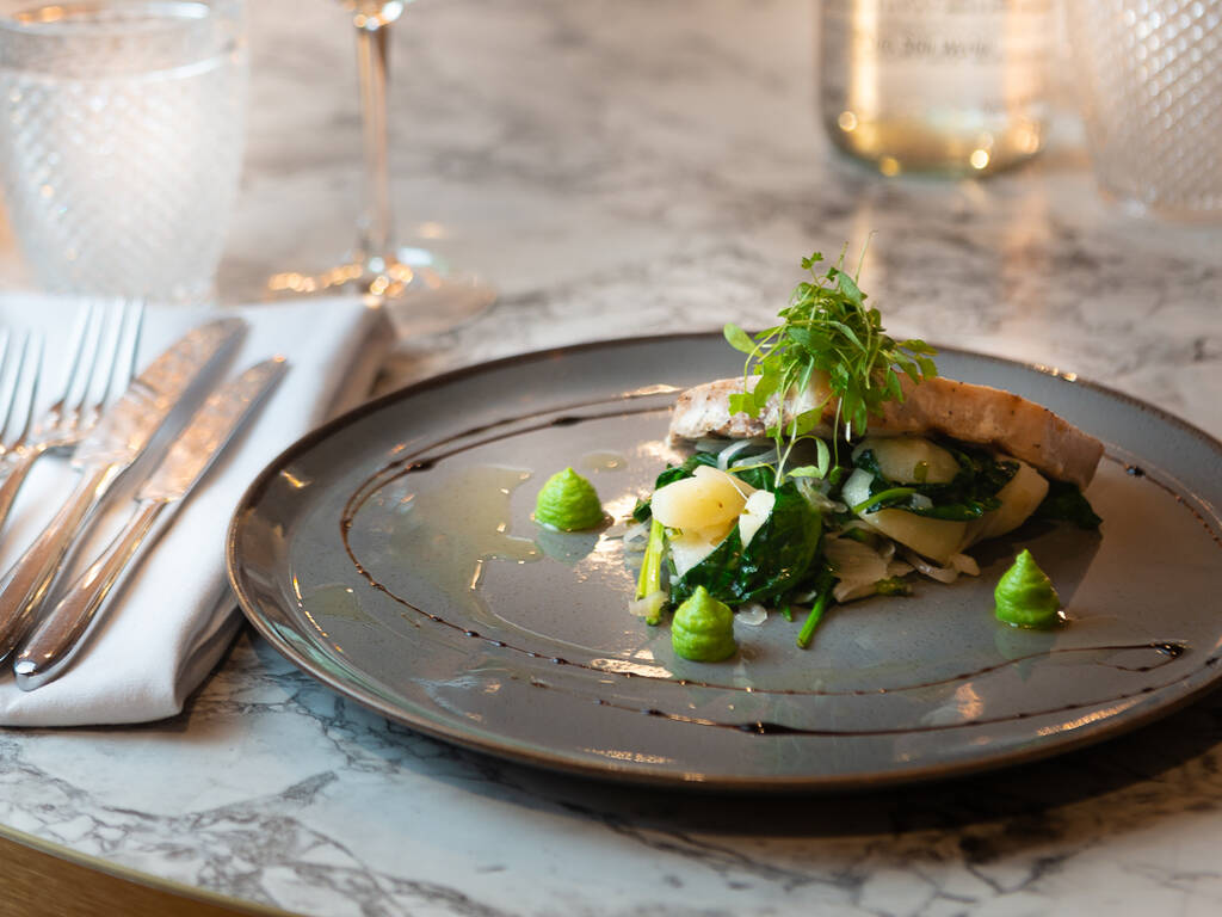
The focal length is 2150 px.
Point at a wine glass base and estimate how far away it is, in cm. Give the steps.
Pixel: (400, 290)
Edge pixels: (270, 277), (495, 300)
Apparent size = √((495 − 270)² + (300 − 277)²) = 226 px
Real size ≈ 8.1 cm
Distance = focal length × real size / apparent size = 2150 × 8.1 / 226 = 77.1 cm
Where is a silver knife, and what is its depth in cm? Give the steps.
Pixel: (142, 521)
Edge pixels: (19, 688), (276, 357)
Apparent size = √((276 − 19)² + (688 − 357)²) = 419 px
Real size ≈ 10.7 cm
Distance = focal length × real size / apparent size = 2150 × 10.7 / 419 = 54.9 cm
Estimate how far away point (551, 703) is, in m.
0.469
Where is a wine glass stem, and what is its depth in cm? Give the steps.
Pixel: (374, 140)
Edge pixels: (371, 17), (376, 257)
Apparent size = √((376 − 371)² + (257 − 17)²) = 240 px
Real size ≈ 8.5 cm
Distance = focal length × real size / apparent size = 2150 × 8.5 / 240 = 76.1 cm
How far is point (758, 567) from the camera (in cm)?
50.6
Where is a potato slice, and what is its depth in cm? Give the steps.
Pixel: (907, 523)
Edge pixels: (844, 488), (958, 552)
Apparent size = √((958 − 844)² + (552 − 488)²) = 131 px
Real size ≈ 3.1 cm
Distance = focal length × real size / apparent size = 2150 × 3.1 / 131 = 50.9 cm
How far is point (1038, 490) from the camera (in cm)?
53.0
